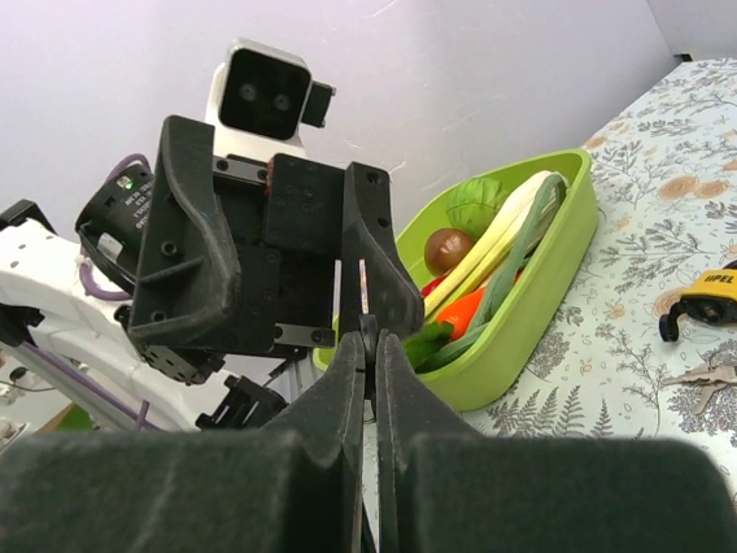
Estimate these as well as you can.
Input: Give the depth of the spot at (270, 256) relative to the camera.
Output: approximately 9.5 inches
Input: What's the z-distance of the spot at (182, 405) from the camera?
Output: approximately 18.9 inches
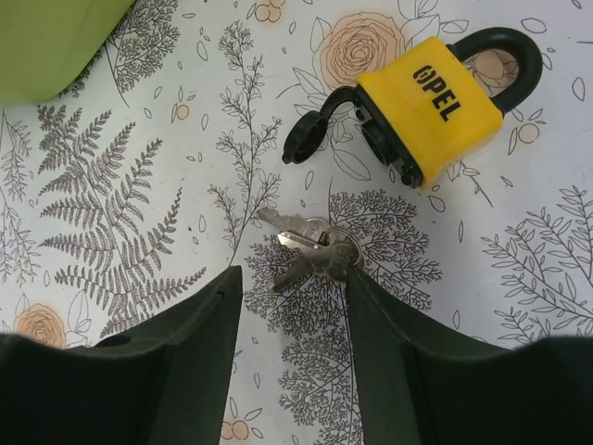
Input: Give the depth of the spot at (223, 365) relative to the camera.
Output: approximately 4.4 inches
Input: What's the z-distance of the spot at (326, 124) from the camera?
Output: approximately 6.0 inches
